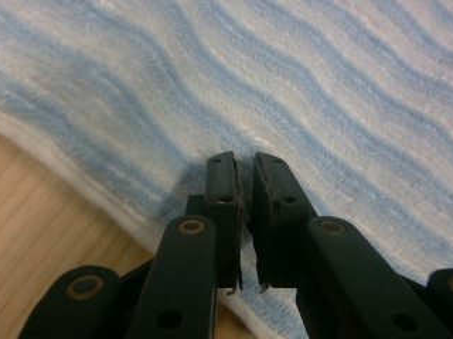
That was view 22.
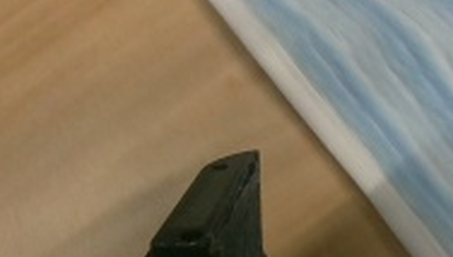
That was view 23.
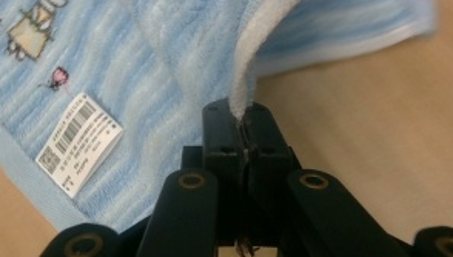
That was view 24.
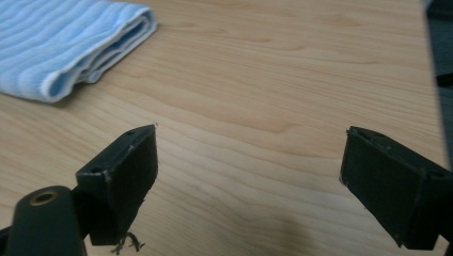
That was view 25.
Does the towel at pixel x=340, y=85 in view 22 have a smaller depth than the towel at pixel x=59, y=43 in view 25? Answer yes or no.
Yes
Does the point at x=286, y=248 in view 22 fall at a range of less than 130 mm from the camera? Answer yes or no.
Yes
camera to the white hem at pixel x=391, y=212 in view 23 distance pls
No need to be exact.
~128 mm
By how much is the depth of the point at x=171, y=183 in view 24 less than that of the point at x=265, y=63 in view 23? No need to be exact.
72 mm
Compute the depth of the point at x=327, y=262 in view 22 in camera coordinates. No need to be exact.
~63 mm
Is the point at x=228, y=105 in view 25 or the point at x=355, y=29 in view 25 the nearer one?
The point at x=228, y=105 in view 25
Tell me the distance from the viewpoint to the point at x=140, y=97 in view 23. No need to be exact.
~145 mm
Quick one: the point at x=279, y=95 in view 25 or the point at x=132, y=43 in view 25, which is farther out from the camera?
The point at x=132, y=43 in view 25
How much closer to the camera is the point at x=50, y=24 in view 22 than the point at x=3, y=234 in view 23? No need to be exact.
22 mm
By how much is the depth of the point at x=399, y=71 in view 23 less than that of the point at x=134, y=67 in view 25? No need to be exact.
71 mm
